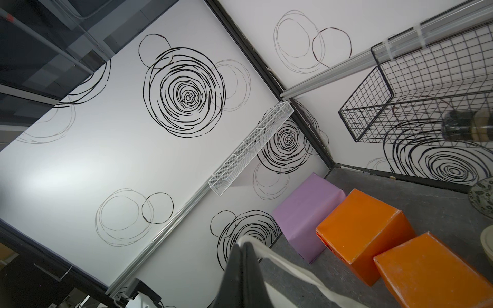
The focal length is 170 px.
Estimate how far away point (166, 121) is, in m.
0.672
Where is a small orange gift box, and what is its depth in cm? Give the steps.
Pixel: (365, 227)
Edges: (341, 259), (392, 206)
Size in pixels = √((392 − 341)² + (259 − 206)²) = 74 px
Real size ≈ 17.9 cm
Depth = focal length × real size / size in pixels = 170 × 17.9 / 74 = 41.1 cm
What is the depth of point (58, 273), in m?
0.582
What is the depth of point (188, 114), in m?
0.694
